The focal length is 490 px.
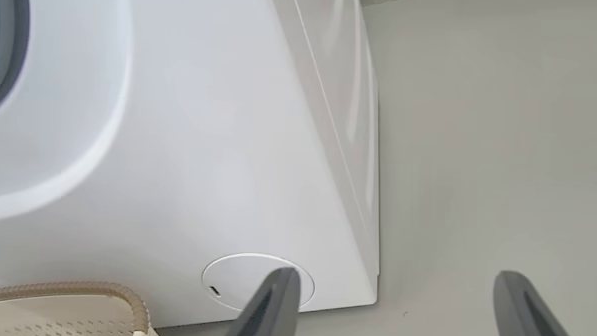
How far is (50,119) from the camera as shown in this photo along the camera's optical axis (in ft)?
1.25

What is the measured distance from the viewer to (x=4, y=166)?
420 millimetres

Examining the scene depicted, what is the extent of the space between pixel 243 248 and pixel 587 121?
0.47 meters

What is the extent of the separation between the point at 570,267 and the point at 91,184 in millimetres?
438

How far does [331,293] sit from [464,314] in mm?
133

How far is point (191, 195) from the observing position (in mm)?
397

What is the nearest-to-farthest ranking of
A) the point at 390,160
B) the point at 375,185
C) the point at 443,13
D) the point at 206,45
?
the point at 206,45 < the point at 375,185 < the point at 390,160 < the point at 443,13

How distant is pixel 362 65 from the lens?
613 millimetres

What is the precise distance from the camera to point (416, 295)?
1.637 feet

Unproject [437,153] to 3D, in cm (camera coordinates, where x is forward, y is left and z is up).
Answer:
(64.8, -18.4, 2.0)

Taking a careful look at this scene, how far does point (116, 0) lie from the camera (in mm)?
306

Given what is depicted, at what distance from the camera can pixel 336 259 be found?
0.44 meters

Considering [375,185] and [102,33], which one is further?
[375,185]

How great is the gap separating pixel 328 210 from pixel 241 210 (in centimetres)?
6.8

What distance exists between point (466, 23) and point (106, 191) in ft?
2.32

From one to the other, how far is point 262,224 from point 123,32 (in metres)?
0.17

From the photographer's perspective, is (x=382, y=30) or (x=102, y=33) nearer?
(x=102, y=33)

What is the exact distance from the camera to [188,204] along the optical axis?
1.325 ft

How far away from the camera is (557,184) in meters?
0.55

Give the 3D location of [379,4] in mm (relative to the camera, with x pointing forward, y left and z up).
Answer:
(1026, -166, 334)

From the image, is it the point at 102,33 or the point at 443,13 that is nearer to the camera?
the point at 102,33

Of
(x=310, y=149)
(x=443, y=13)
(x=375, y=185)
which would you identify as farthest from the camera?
(x=443, y=13)

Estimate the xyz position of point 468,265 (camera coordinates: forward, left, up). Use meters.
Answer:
(0.504, -0.179, -0.103)
